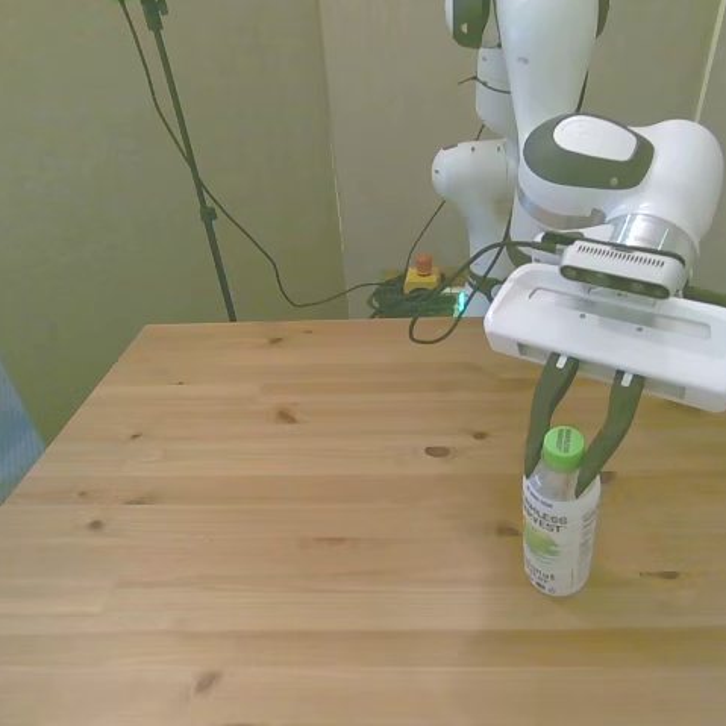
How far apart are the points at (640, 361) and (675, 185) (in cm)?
15.8
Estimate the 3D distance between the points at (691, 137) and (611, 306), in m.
0.17
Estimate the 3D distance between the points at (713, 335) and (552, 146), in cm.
20.3
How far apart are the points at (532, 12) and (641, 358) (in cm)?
39.3
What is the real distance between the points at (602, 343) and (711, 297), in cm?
9.5
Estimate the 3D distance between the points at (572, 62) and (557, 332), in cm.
33.5
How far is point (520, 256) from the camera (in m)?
0.61
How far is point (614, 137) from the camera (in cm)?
49.6
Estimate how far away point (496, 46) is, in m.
0.81
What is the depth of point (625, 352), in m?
0.45
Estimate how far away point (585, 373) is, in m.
0.48
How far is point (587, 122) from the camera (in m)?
0.51
